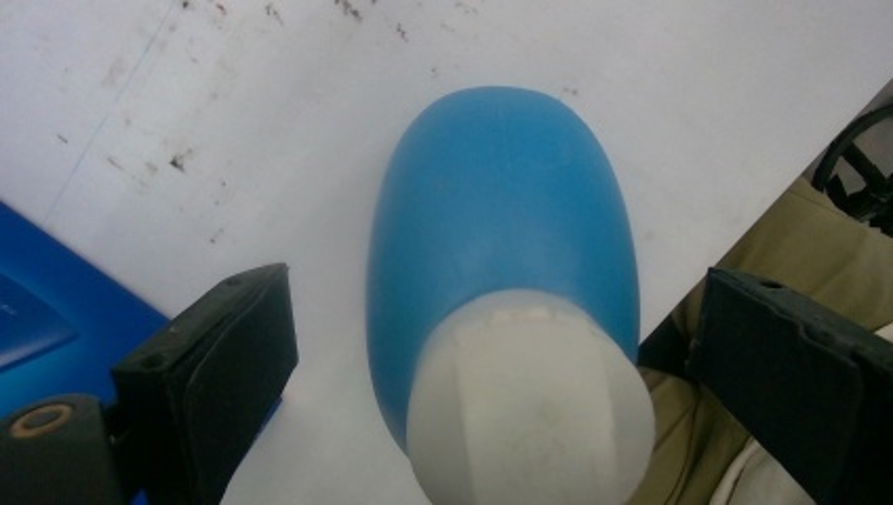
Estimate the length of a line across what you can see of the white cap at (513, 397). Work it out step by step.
Real size ~ 2.6 cm
Edges: (411, 397), (647, 397)
Size in pixels = 647 - 411 = 236 px
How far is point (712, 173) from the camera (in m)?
0.236
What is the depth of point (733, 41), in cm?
22.1
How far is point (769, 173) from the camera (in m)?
0.236
